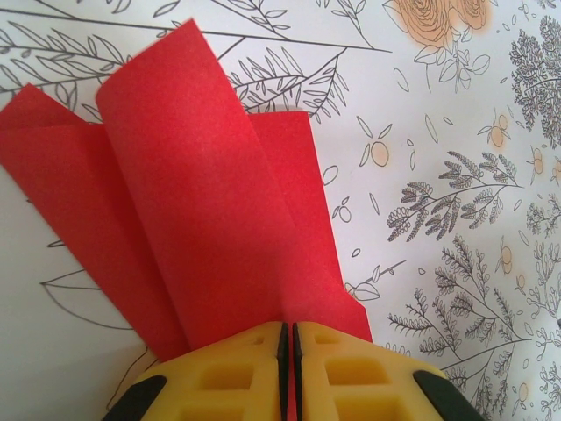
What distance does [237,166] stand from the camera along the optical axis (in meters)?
0.084

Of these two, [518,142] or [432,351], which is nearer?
[432,351]

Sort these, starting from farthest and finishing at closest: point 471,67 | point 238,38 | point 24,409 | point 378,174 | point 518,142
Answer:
point 518,142, point 471,67, point 378,174, point 238,38, point 24,409

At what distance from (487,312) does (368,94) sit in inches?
4.54

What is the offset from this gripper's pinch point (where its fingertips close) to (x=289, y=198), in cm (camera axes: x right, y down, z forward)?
(0.0, -3.8, 0.4)

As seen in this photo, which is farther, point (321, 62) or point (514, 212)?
point (514, 212)

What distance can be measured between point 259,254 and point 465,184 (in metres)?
0.112

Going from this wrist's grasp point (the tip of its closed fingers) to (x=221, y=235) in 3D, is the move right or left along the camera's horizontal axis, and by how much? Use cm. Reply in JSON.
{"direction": "left", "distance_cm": 1.7}

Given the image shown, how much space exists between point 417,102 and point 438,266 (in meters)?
0.067

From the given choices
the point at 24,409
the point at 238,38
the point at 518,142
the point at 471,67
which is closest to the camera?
the point at 24,409

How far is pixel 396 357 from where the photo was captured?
0.069 metres

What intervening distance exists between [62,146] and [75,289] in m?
0.030

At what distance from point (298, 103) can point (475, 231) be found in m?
0.107

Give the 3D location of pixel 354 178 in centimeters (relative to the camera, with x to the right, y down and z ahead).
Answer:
(2.4, -1.1, 11.6)

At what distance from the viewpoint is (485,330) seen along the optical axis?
0.510 ft

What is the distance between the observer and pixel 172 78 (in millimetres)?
76

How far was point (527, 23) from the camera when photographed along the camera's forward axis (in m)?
0.200

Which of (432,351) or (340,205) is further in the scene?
(432,351)

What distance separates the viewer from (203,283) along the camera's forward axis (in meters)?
0.081

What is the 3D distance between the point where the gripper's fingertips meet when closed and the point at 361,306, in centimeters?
3.0

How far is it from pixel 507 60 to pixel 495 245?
0.102 meters

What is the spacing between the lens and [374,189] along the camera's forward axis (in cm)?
12.2

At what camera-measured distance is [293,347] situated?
0.296 ft

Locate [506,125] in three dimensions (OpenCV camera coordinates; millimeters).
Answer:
(118, -45, 179)

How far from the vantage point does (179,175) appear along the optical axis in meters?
0.077

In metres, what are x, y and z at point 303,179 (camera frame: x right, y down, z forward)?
(0.006, -0.009, 0.101)

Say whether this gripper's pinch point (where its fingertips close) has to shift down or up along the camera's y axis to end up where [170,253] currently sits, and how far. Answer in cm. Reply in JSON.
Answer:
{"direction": "up", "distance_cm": 2.5}
